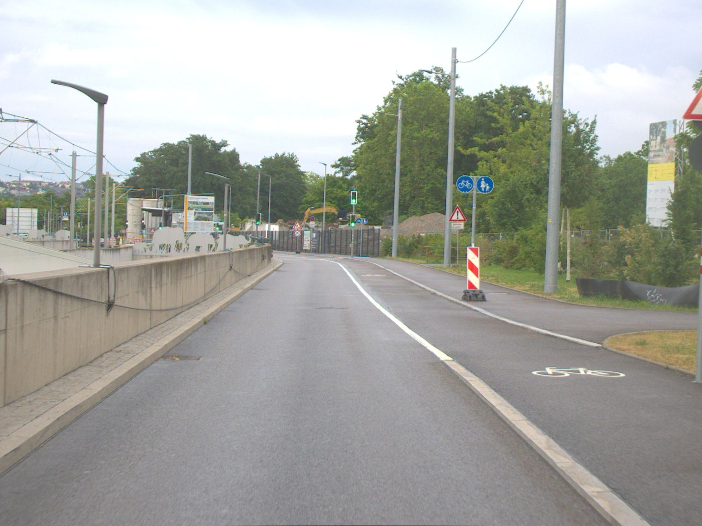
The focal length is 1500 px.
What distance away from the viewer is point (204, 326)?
23.4m

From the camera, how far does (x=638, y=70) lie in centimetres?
1542

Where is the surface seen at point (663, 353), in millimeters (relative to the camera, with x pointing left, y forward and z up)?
(-4065, 19604, -1164)

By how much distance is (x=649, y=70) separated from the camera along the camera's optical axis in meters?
15.5

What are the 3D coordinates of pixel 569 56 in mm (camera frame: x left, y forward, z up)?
(-5840, 40213, 5486)

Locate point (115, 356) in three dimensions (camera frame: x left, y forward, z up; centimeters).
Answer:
(265, 1694, -105)

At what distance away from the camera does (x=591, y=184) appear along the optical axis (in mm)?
49859

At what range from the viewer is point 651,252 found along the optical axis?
150 feet

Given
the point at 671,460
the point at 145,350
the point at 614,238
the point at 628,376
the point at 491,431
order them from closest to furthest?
1. the point at 671,460
2. the point at 491,431
3. the point at 628,376
4. the point at 145,350
5. the point at 614,238

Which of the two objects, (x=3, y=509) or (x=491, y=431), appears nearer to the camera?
(x=3, y=509)

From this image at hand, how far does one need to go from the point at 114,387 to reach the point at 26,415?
2.41m

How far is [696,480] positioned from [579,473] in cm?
75

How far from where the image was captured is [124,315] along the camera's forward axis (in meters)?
17.9

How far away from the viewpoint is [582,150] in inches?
1958

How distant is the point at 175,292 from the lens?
23476 mm

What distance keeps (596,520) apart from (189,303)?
18.2 metres

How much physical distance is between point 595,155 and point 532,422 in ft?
127

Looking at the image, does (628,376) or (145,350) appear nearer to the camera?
(628,376)

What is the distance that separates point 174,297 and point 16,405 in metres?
11.6

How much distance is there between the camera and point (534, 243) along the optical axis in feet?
213

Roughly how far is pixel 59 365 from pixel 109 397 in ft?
2.06

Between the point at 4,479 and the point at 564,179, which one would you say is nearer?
the point at 4,479

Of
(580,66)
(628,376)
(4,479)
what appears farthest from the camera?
(580,66)
